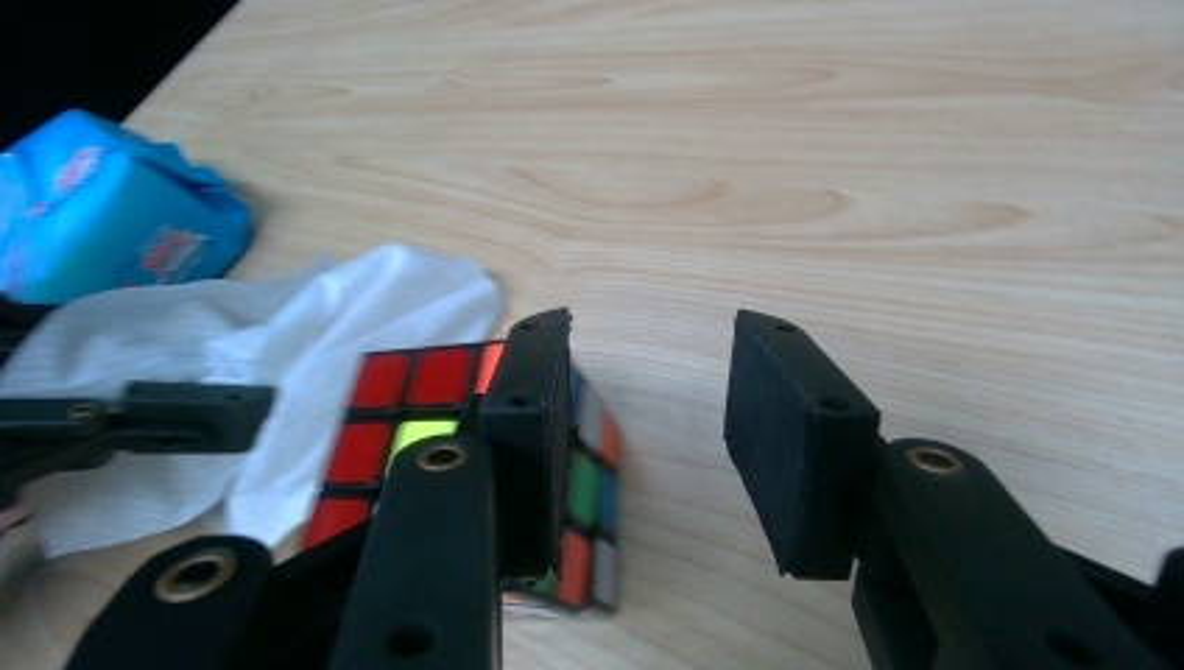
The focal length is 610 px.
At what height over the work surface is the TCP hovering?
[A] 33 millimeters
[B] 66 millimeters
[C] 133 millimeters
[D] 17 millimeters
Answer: B
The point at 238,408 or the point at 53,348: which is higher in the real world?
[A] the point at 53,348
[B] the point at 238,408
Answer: A
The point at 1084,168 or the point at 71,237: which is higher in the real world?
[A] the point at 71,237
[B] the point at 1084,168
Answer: A
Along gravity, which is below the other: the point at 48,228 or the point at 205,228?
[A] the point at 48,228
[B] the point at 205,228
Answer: B
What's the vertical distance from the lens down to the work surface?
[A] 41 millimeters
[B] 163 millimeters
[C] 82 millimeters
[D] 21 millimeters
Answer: B
